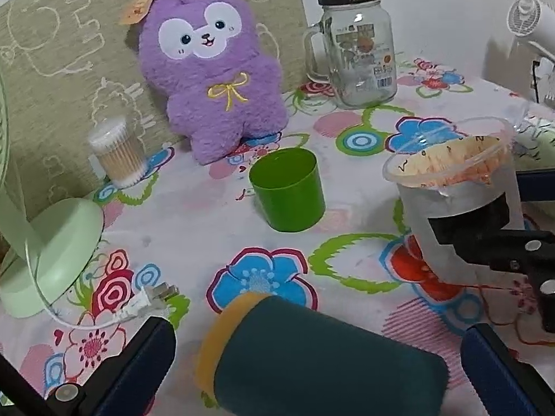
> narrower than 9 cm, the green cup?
yes
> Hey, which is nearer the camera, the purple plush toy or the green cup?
the green cup
